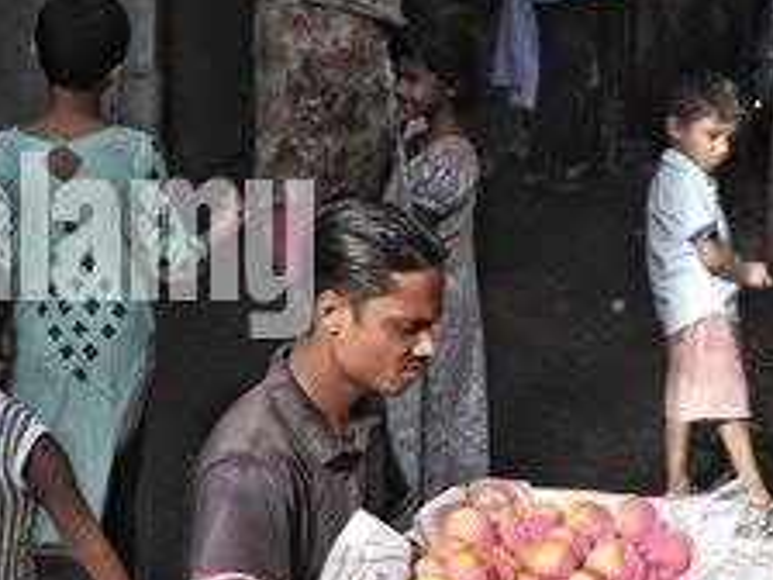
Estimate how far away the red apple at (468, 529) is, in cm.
335.5
